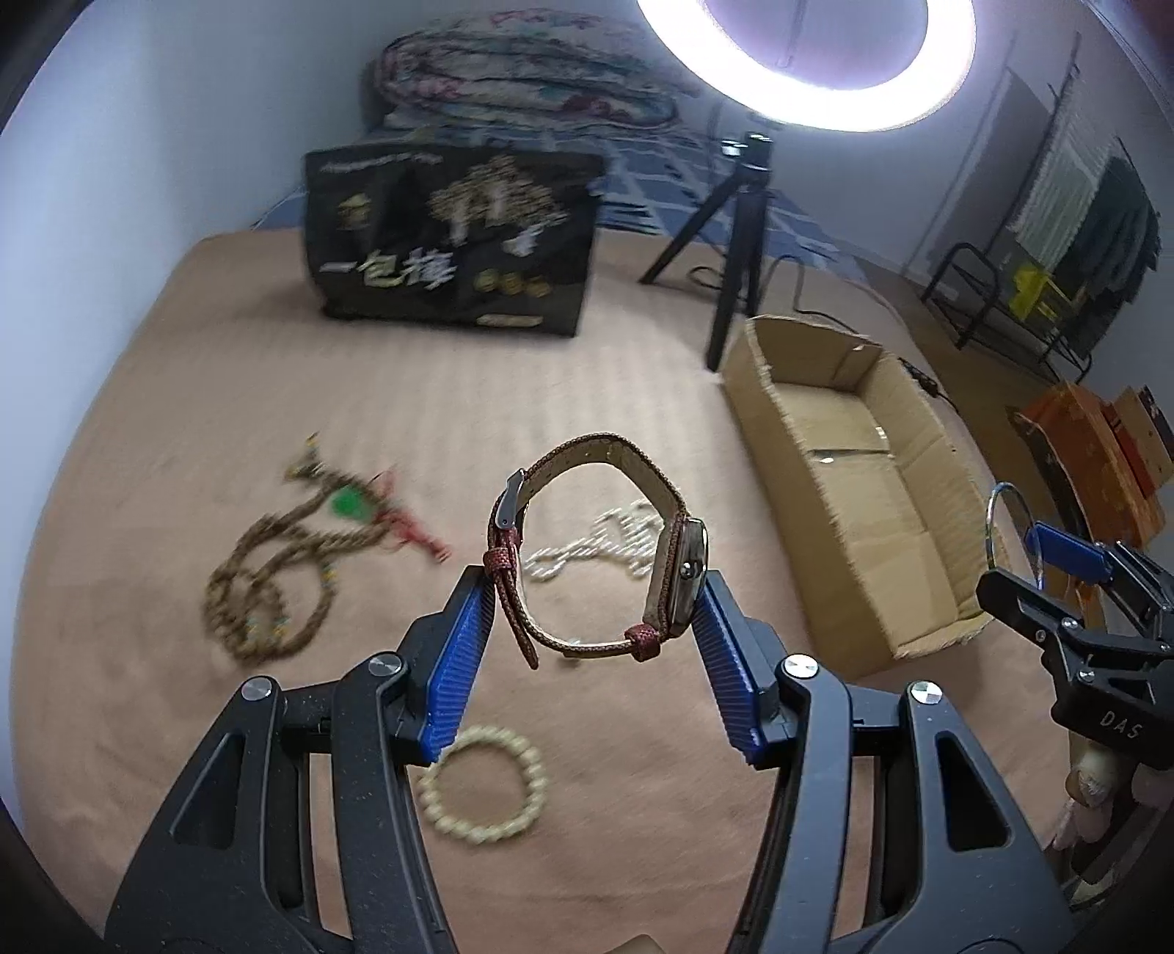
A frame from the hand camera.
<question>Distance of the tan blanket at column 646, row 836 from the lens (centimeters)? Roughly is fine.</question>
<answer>16 centimeters</answer>
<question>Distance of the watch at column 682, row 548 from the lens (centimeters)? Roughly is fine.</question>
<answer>11 centimeters</answer>
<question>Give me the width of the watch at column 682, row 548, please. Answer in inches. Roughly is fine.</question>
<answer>2 inches</answer>
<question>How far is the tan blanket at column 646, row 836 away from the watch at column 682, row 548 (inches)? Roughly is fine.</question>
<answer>7 inches</answer>
